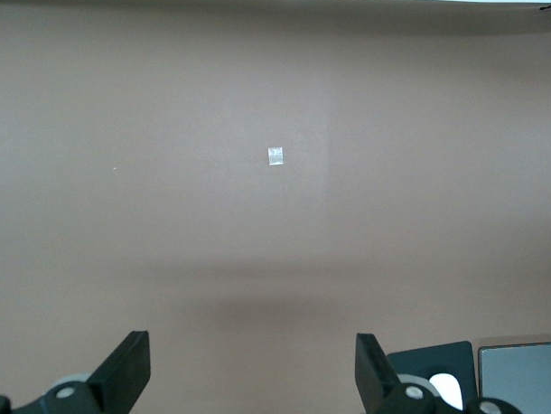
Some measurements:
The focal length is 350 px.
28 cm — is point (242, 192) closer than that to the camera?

nope

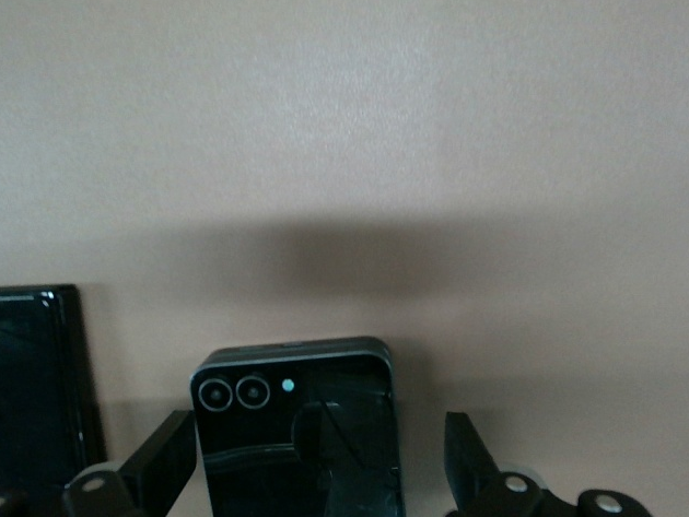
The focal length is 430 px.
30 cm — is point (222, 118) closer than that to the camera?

yep

